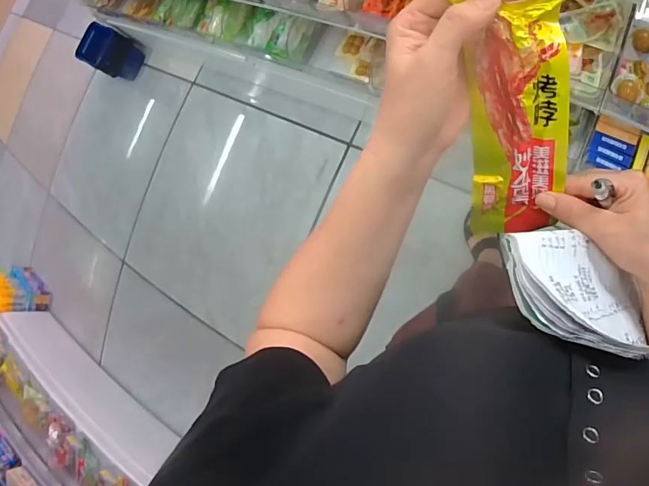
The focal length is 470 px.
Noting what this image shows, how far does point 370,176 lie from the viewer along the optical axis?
303 millimetres

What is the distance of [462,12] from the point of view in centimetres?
22.8

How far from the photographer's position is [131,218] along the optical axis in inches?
69.71

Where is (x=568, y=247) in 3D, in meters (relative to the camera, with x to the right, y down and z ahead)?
(0.175, 0.005, 0.303)

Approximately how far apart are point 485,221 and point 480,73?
14.0cm

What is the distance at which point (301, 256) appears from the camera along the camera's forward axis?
0.359 metres

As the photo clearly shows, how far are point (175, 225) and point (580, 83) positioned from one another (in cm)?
141.4

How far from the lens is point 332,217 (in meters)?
0.331

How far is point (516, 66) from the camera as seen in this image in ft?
0.852

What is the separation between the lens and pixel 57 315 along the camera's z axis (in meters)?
1.889

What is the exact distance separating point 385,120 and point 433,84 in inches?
1.59

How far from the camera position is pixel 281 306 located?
0.372 metres

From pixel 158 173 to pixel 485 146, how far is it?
1.636 m

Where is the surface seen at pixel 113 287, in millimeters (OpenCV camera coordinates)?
(-878, 191, 1759)

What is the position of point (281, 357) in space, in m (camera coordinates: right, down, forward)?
(-0.034, 0.082, 0.331)

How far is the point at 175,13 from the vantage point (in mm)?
1324

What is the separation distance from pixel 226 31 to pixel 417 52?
3.743ft
